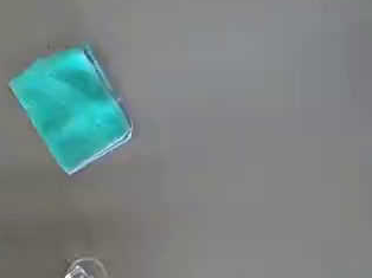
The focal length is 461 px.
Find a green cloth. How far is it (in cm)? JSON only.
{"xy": [69, 108], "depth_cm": 60.5}
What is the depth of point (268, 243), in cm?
62.7
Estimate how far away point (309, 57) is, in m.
0.61
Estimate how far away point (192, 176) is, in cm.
62.2
